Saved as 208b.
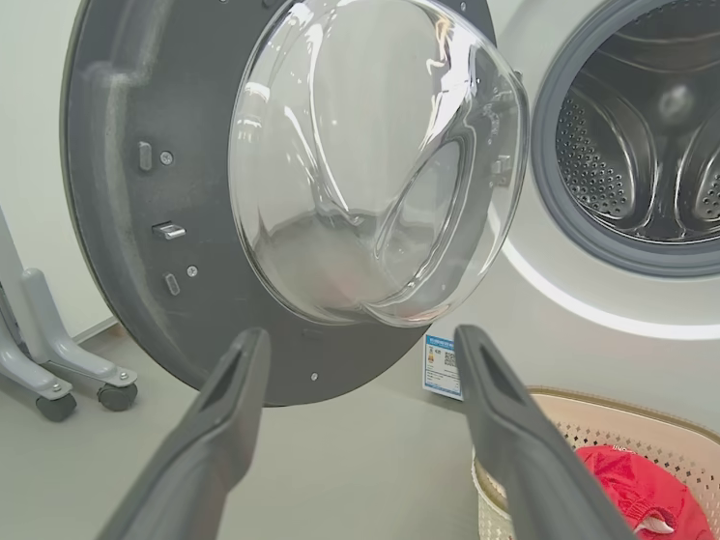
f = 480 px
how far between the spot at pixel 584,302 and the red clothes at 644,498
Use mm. 228
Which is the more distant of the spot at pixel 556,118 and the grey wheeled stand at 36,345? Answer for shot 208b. grey wheeled stand at 36,345
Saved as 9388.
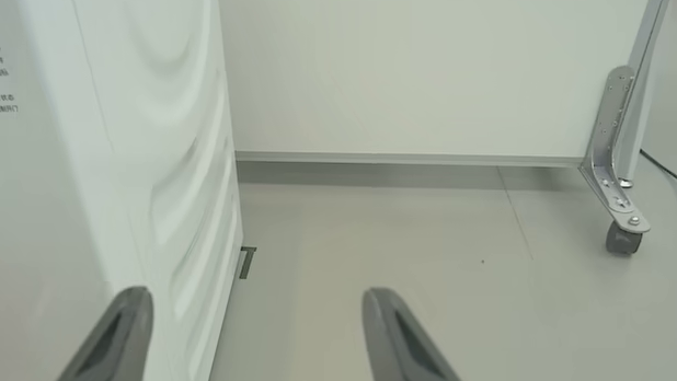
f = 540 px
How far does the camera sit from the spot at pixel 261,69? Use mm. 878
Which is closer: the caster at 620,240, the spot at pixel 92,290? spot at pixel 92,290
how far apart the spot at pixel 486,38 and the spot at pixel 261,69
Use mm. 334
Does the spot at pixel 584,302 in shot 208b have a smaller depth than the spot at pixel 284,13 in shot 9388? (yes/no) Yes
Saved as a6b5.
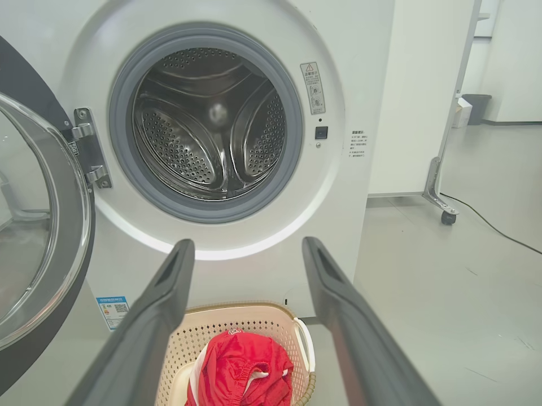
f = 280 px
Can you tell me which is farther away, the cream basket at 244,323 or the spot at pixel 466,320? spot at pixel 466,320
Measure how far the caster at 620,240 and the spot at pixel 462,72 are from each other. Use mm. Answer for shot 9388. 334
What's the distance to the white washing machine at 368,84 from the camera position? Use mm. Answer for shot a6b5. 433
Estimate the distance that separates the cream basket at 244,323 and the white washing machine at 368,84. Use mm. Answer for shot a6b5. 475
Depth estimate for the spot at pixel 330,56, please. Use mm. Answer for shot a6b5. 408
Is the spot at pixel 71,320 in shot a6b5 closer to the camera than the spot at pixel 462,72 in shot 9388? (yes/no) Yes
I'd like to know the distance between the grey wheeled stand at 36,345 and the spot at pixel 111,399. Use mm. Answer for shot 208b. 229
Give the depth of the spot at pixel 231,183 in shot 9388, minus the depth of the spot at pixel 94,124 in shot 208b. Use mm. 481
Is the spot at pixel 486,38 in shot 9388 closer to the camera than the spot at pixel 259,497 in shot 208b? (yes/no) No
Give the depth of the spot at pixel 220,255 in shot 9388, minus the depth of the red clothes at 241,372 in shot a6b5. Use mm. 226
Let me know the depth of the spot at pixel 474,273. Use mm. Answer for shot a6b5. 859
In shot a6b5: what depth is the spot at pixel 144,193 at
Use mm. 476
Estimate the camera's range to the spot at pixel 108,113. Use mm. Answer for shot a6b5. 414
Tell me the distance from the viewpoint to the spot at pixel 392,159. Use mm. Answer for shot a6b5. 1149
